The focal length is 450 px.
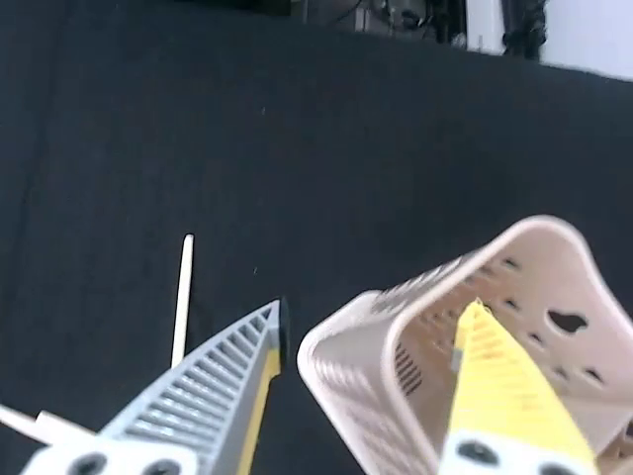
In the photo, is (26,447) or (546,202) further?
(546,202)

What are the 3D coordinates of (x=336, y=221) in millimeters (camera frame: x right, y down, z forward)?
(20, -7, 287)

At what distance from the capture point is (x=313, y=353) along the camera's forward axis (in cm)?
26.2

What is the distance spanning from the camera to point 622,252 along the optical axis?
0.32 meters

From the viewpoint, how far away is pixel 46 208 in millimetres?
258

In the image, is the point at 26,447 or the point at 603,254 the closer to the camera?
the point at 26,447

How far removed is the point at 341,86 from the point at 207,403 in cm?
25.8

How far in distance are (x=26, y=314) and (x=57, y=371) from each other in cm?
3.6

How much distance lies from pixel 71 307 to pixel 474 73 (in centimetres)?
30.3

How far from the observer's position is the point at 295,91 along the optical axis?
0.982 ft

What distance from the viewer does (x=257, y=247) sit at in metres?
0.28

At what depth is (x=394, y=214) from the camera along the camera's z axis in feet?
0.96

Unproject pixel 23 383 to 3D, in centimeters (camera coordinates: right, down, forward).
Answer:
(-15.0, 8.0, 23.9)

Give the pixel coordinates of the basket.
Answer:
(347, 367)

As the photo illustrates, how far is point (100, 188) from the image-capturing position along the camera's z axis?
26.6 cm

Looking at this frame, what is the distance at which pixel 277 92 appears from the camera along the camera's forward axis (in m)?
0.30

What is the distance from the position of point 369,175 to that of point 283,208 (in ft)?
0.20

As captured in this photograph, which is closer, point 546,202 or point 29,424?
point 29,424

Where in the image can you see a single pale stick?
(183, 298)
